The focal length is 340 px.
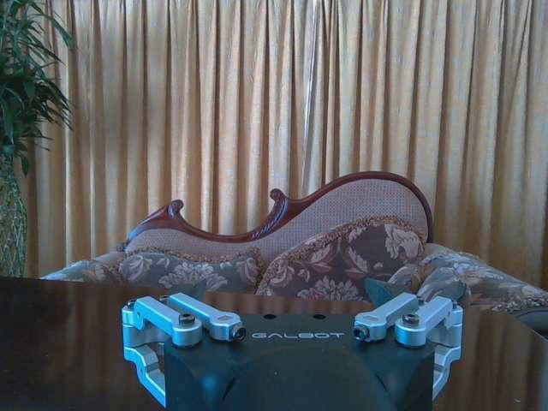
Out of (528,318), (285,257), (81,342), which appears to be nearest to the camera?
(81,342)

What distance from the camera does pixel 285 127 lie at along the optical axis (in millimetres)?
2268

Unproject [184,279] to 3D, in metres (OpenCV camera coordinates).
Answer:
(-0.403, 0.337, 1.572)

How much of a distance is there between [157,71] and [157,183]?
79.8 centimetres

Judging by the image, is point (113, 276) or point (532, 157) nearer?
point (113, 276)

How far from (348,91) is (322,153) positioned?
454 millimetres

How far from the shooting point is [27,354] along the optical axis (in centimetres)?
39.9

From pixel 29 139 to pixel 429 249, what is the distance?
2.747 metres

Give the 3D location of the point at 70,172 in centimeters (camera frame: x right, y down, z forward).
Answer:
(-148.5, -26.2, 247.1)

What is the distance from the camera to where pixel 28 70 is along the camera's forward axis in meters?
1.867

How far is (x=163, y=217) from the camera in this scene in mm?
1882

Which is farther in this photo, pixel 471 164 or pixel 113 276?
pixel 471 164

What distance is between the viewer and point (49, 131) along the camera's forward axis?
245.5cm

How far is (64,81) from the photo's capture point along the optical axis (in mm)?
2421

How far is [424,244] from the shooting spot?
152.3cm

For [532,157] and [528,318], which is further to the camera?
[532,157]

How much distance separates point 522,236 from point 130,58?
9.706 feet

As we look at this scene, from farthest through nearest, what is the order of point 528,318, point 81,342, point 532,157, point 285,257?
point 532,157 → point 285,257 → point 528,318 → point 81,342

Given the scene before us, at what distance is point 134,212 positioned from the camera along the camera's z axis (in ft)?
8.186

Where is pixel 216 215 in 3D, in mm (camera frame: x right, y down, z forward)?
(-390, 54, 2412)

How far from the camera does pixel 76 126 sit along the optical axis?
246.2 centimetres

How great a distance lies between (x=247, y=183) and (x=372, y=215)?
38.85 inches

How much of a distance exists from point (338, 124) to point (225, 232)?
108.6cm
